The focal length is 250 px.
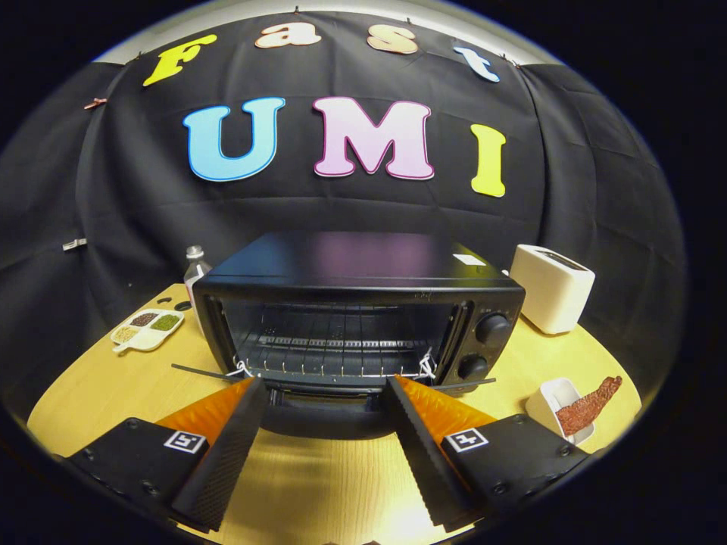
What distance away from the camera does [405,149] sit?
658 millimetres

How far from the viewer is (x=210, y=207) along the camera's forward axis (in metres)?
0.607

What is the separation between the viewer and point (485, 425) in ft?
0.233

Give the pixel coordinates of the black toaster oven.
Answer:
(357,317)

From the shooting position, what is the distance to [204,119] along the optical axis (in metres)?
0.491

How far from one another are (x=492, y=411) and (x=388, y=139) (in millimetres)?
772

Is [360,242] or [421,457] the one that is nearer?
[421,457]

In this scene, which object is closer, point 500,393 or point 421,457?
point 421,457

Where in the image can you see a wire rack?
(333, 352)

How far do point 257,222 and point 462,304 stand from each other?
2.068ft

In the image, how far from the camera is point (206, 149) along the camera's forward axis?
0.534 meters

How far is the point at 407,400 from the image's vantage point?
0.112 m

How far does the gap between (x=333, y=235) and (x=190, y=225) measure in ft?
1.742

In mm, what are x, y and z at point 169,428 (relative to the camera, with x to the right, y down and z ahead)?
(-71, 69, 53)

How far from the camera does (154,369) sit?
26.8 centimetres

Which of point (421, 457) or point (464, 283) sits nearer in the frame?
point (421, 457)

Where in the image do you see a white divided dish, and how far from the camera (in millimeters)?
(146, 329), 342 millimeters

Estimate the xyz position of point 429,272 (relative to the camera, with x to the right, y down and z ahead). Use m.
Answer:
(0.066, -0.001, 0.239)

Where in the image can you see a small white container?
[553,404]

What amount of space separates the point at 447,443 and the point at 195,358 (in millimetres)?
408

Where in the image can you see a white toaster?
(549, 288)

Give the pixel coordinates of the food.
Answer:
[587, 409]

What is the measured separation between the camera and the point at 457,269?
0.249 metres
